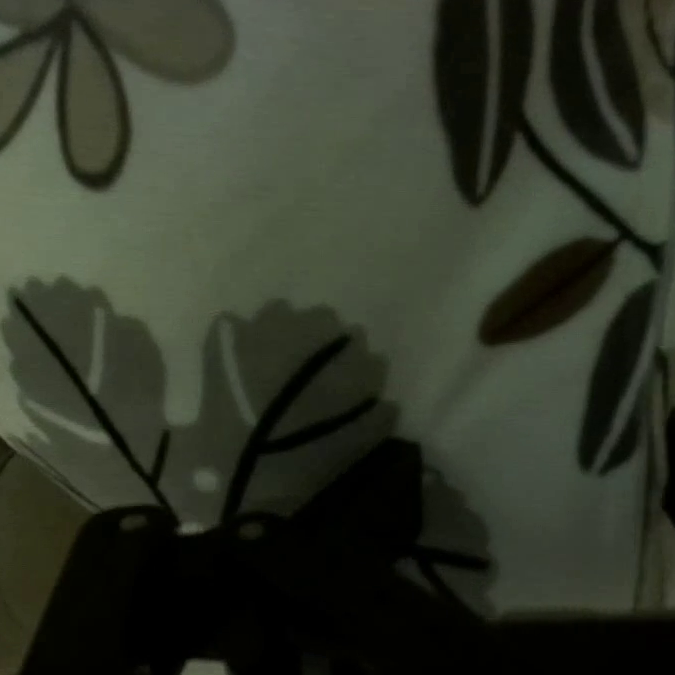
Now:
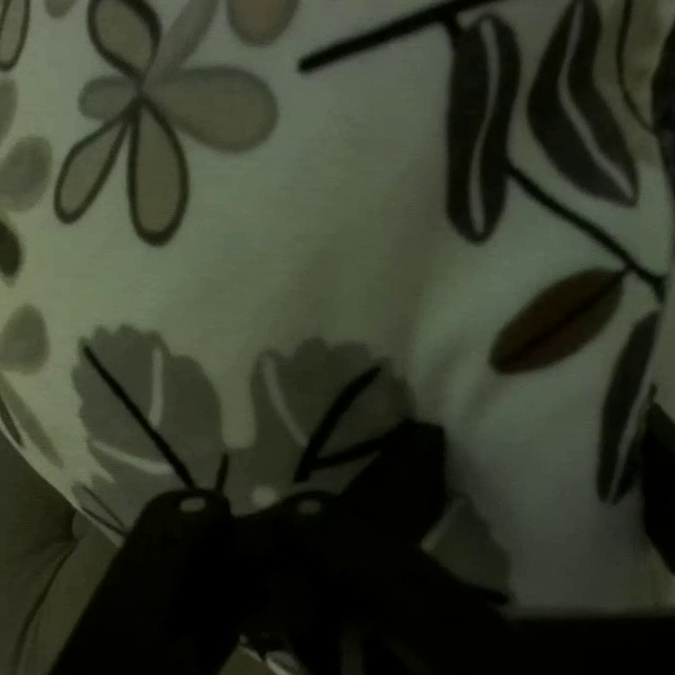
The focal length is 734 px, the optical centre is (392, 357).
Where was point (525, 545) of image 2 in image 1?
[503, 500]
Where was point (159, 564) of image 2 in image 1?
on the gripper
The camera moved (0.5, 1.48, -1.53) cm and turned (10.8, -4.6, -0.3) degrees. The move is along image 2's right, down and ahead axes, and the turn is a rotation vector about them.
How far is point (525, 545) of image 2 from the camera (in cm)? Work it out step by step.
Match in image 1: (503, 500)
Lens distortion: small
Corrected for the turn = (503, 500) rotated by (-10.8, 4.6, 0.3) degrees = (571, 655)
Disparity in y = 655 - 545 = 110 px
Pixels from centre = 655 - 357 = 298 px
Depth = (focal length · move down - pixels from centre · move ahead) / disparity = (734 · 1.48 - 298 · (-1.53)) / 110 = (1086.32 - (-455.94)) / 110 = 1542.26 / 110 = 14.0 cm
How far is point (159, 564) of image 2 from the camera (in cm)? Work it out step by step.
Match in image 1: it moves with the camera, so can't triangulate
Depth ≈ 10.2 cm
